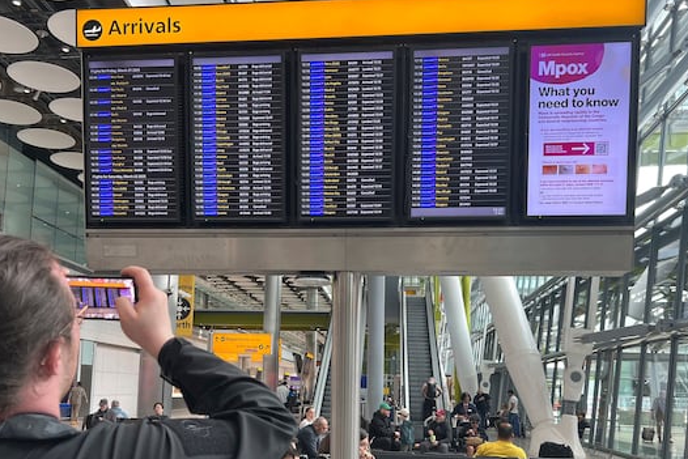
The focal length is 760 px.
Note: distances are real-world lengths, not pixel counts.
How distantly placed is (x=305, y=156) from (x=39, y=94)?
607 inches

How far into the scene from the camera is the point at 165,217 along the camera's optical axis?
180 inches

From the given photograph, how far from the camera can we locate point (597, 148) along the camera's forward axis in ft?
13.9

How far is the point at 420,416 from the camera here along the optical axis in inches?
924

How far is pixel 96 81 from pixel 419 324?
1060 inches

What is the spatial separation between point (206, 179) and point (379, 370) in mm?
17253

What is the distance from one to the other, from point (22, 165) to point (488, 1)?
812 inches

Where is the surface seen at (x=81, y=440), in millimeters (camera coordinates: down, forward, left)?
(275, 997, 342)

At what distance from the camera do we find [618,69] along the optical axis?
4.23 meters

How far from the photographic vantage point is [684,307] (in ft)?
52.5

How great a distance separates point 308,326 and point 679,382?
29237 millimetres

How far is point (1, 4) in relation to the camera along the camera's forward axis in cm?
1258

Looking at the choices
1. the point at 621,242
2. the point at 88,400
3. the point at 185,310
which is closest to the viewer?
the point at 621,242

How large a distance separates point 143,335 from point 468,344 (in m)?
26.9

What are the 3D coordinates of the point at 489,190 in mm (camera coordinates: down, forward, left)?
(-222, 4306, -824)

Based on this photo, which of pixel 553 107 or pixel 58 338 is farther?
pixel 553 107

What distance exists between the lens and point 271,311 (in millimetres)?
28074

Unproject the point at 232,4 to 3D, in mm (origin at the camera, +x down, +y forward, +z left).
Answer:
(-1335, 4525, 663)

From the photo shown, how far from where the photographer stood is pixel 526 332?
16.1m

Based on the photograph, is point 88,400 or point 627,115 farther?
point 88,400

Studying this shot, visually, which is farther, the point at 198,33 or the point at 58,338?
the point at 198,33

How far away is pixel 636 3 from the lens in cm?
422

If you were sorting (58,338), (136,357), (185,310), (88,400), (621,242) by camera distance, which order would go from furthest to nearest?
1. (136,357)
2. (88,400)
3. (185,310)
4. (621,242)
5. (58,338)
